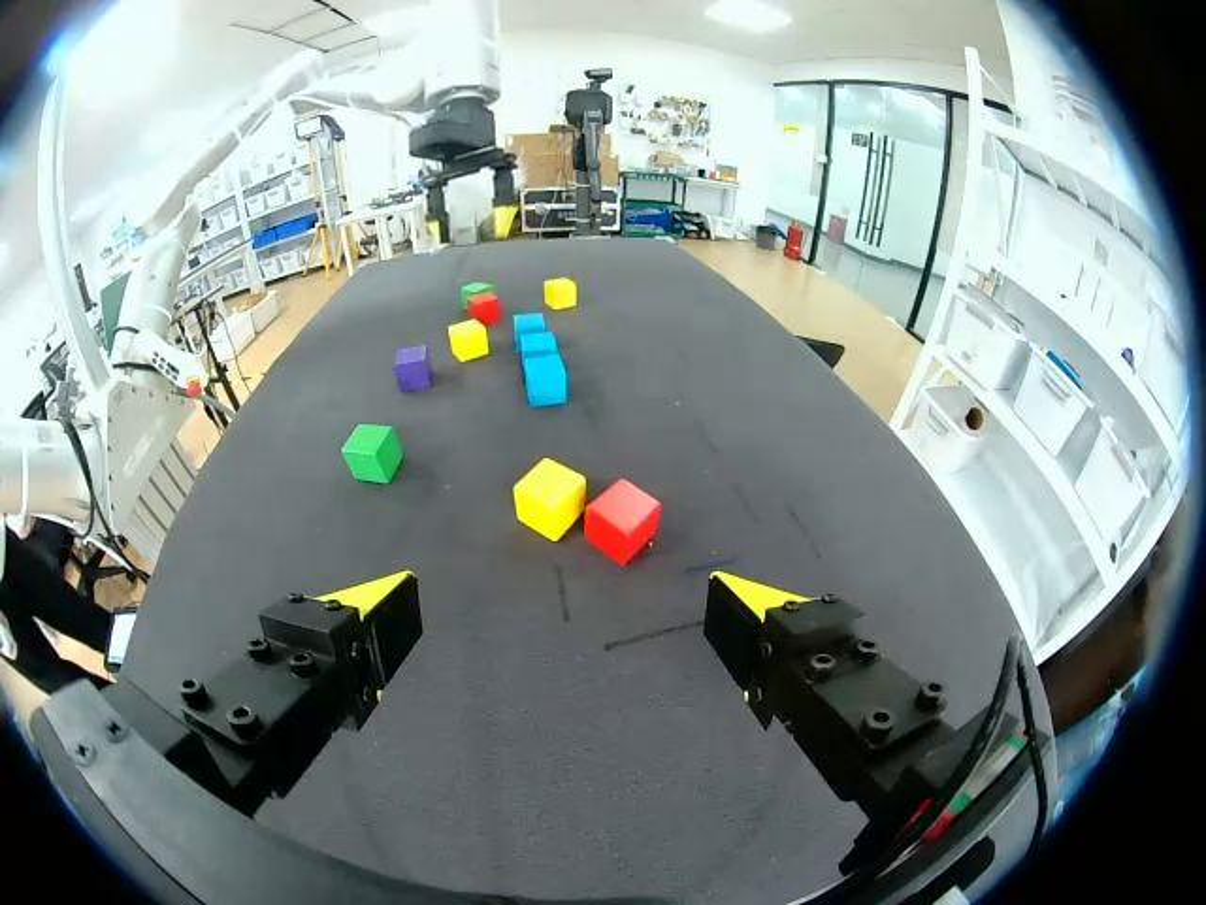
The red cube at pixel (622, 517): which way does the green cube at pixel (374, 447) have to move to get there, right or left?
Right.
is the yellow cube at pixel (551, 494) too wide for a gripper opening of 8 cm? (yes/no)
No.
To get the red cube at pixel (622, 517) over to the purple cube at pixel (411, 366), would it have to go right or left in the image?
Left.
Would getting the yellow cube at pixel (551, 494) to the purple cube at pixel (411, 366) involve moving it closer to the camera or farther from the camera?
Farther.
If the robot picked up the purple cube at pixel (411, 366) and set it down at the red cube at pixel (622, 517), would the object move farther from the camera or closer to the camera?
Closer.
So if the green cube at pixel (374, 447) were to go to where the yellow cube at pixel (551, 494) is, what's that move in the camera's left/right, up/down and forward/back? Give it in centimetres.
Right by 12.2 cm, down by 2.5 cm and back by 2.7 cm.
